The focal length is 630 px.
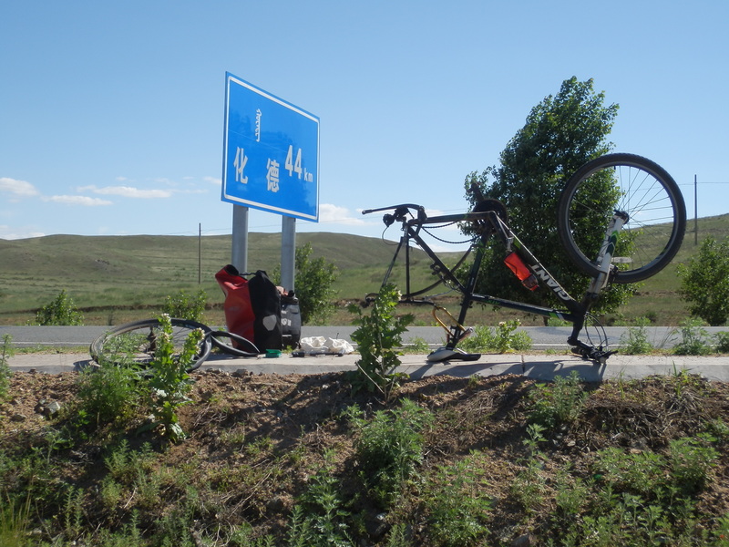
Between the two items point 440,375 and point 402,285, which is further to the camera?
point 402,285

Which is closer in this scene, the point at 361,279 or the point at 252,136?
the point at 252,136

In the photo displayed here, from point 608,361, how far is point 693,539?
1.96m

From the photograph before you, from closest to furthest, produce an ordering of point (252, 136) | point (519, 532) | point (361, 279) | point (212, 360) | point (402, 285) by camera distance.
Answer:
point (519, 532) < point (212, 360) < point (252, 136) < point (402, 285) < point (361, 279)

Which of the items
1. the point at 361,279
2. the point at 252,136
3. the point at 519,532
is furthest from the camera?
the point at 361,279

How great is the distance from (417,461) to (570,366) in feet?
5.41

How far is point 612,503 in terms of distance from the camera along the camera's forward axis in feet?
10.1

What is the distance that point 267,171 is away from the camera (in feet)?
29.1

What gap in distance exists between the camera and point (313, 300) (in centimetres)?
2011

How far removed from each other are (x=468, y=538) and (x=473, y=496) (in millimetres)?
218

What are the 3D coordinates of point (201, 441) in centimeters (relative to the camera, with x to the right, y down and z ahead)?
(-104, 108, 403)

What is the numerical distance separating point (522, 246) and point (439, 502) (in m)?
2.32

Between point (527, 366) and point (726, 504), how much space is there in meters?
1.70

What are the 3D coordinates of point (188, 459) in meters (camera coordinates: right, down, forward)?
(-1.09, 1.14, 3.86)

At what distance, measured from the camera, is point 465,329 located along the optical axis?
16.5 ft

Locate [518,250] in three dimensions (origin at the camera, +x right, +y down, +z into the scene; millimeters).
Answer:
(1216, -183, 4938)

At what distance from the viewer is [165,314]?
4.17 meters

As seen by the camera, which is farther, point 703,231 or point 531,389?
point 703,231

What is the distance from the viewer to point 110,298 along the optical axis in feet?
163

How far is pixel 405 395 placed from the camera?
14.0ft

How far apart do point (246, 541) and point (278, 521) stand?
202 millimetres

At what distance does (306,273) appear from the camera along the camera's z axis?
67.3 feet

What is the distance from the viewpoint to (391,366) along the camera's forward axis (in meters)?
4.38
